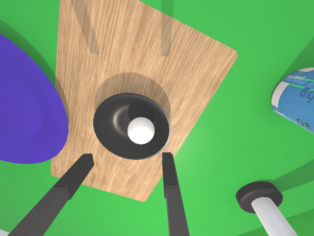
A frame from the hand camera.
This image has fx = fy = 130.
Answer this for the image: the bowl near x=119, y=119 closer to the camera than the ball near x=140, y=130?
Options: Yes | No
No
Farther one, the surface at x=179, y=167 or the surface at x=243, y=213?
Options: the surface at x=179, y=167 | the surface at x=243, y=213
the surface at x=243, y=213
Please give distance of the ball near x=140, y=130 from the surface at x=4, y=103.
Options: 1.052 metres | 0.242 metres | 0.116 metres | 0.505 metres
0.242 metres
Find the real distance, not the image one, between the surface at x=146, y=202 and the surface at x=179, y=167.
Options: 0.148 metres | 0.323 metres | 0.031 metres | 0.068 metres
0.148 metres
How far back is the surface at x=4, y=103 relative to the surface at x=250, y=34, as seen by the camera?
Options: 0.054 metres | 0.025 metres
0.054 metres
